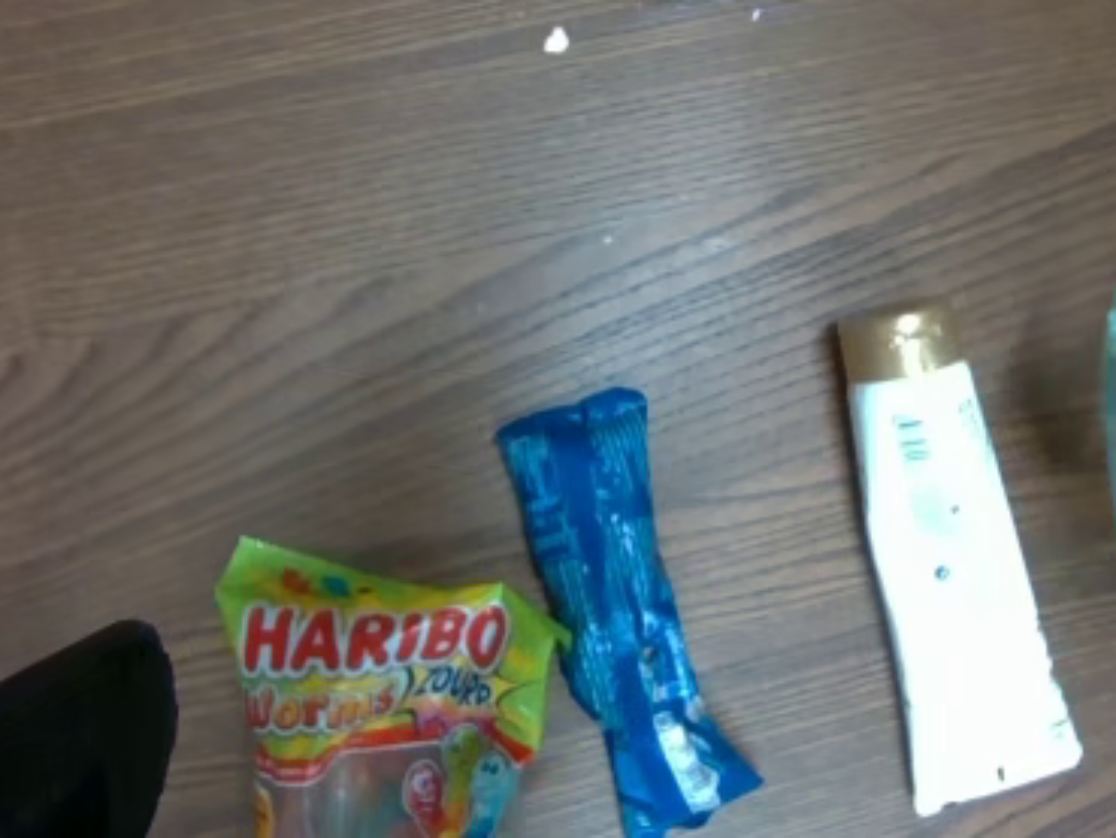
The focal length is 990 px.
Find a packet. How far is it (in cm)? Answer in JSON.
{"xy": [391, 667], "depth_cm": 36.3}
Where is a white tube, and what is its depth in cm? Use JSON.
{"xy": [990, 733], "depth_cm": 41.3}
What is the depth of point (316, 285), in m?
0.406
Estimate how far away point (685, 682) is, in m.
0.375
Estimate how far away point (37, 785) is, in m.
0.076
